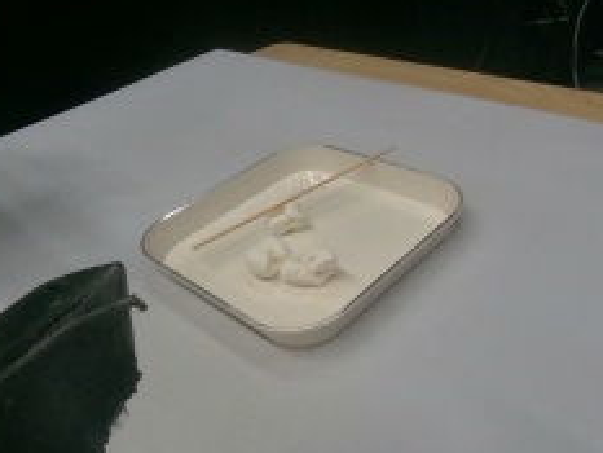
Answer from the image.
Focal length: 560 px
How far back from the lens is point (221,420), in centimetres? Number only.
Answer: 24.0
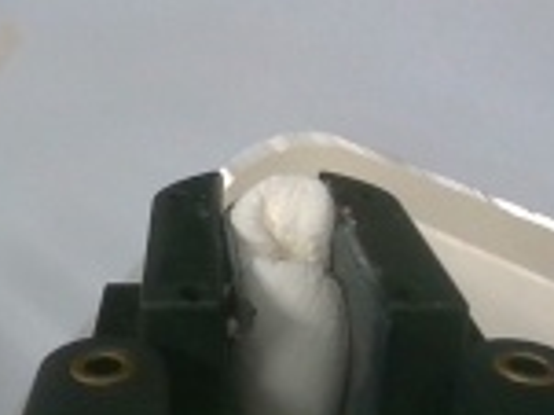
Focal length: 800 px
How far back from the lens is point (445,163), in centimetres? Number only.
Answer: 27.2
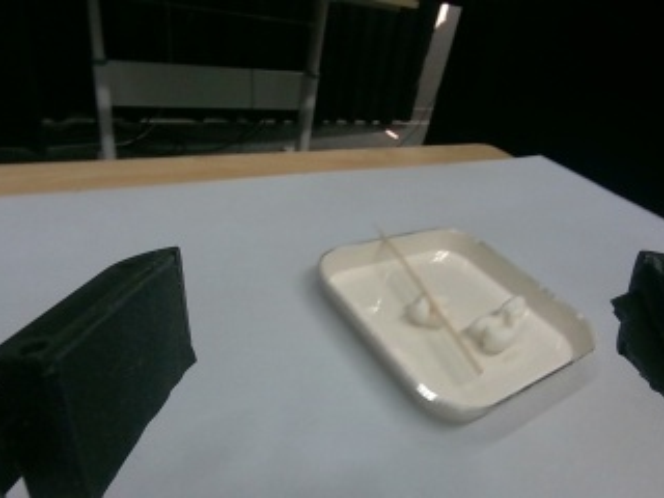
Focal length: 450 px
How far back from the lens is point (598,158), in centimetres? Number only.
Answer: 88.7
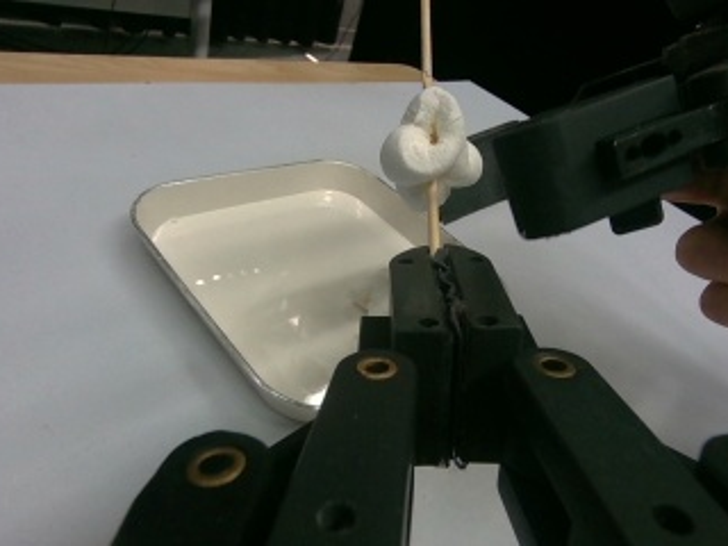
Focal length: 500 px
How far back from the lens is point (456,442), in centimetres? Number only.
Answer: 8.1
